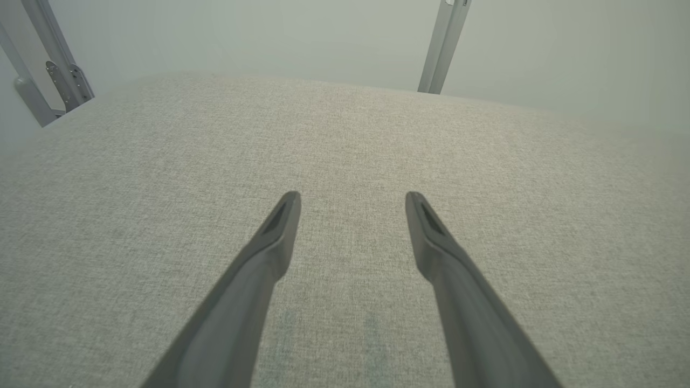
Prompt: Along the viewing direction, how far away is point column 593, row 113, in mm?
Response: 745 mm

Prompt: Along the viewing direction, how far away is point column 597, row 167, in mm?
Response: 281 mm

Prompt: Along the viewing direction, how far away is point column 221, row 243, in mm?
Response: 173 mm

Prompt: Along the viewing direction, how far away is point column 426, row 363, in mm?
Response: 138 mm

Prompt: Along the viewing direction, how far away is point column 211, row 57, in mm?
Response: 681 mm

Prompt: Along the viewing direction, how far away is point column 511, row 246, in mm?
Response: 191 mm

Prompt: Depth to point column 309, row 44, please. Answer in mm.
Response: 653 mm

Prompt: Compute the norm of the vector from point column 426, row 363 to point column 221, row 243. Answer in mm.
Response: 141 mm

